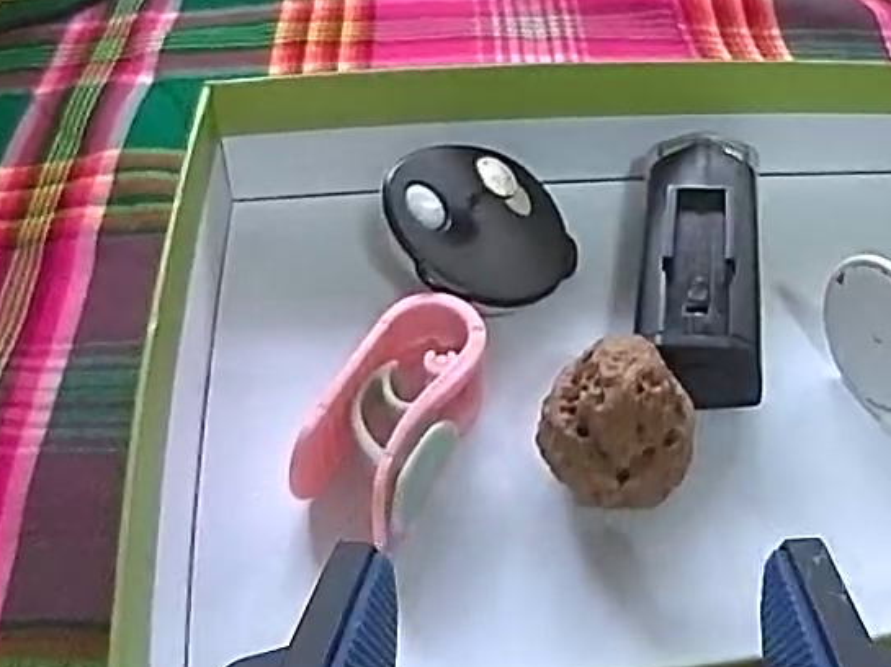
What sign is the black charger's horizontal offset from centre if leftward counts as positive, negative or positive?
Negative.

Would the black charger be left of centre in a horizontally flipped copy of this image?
Yes.

